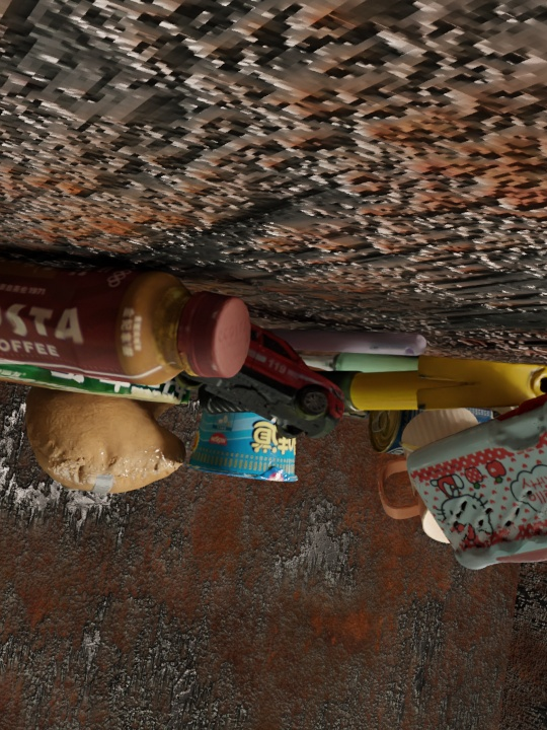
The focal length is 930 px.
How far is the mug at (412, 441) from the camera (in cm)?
87.5
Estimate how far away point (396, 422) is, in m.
0.92
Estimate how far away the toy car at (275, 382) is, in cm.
55.7
